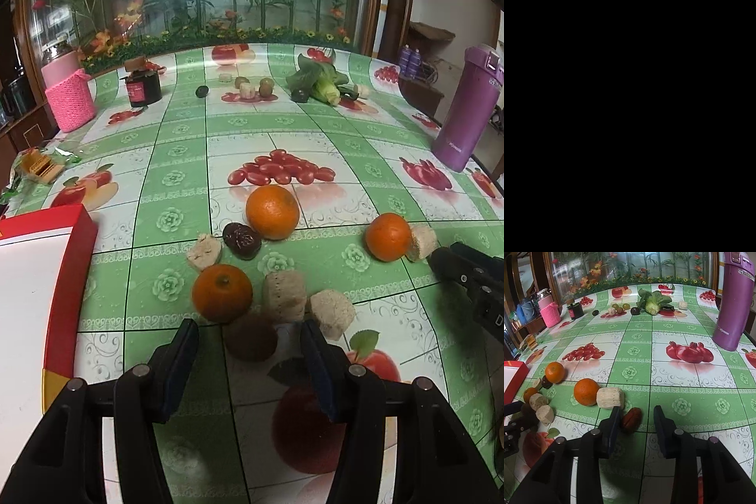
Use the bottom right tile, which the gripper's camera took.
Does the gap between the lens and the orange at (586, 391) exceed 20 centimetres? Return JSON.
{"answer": false}
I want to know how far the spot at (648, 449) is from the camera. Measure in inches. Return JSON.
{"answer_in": 3.8}
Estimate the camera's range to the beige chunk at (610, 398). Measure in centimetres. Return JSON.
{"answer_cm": 11.8}
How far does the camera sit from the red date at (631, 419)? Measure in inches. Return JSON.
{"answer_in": 4.3}
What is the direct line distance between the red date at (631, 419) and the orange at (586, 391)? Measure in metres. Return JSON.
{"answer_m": 0.055}
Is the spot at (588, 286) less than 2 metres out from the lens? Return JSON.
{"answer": true}
